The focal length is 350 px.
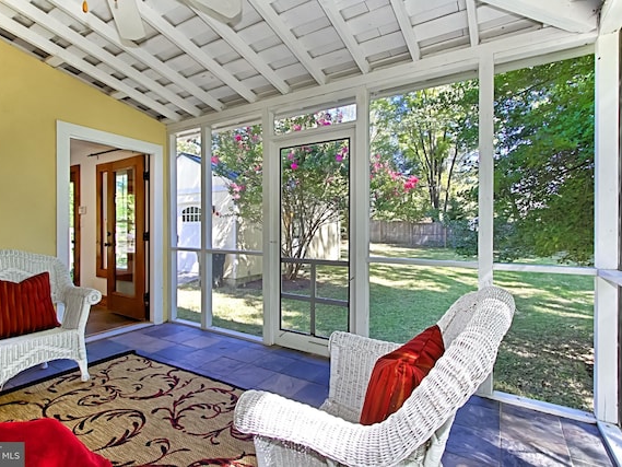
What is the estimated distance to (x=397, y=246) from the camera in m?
3.06

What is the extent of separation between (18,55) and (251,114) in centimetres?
217

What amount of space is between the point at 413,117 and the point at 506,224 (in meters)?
1.13

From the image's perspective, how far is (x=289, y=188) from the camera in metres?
3.66

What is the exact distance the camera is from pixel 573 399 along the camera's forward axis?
249 centimetres

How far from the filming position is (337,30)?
2.61 metres

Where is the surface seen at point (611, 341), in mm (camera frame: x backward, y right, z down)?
(-2308, 1895, 684)

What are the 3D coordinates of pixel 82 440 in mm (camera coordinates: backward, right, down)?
(-1973, -1302, 1177)

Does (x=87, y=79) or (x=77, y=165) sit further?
(x=77, y=165)

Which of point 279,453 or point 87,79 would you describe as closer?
point 279,453

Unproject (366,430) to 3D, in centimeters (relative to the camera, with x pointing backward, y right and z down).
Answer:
(-101, 16, 56)

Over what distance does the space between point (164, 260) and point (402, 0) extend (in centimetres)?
376

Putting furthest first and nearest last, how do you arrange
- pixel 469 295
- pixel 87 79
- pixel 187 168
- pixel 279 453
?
pixel 187 168, pixel 87 79, pixel 469 295, pixel 279 453

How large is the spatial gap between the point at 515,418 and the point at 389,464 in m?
1.89

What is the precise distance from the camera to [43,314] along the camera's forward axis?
2.69 m

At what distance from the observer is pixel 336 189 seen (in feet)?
11.1

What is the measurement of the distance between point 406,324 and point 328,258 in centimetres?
91

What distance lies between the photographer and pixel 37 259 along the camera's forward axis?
2992 mm

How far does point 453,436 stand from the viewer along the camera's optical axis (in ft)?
7.00

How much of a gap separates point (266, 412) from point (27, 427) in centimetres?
79

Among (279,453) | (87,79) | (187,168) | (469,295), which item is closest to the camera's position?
(279,453)

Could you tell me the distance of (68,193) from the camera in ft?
11.4

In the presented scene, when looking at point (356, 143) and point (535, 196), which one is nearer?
point (535, 196)
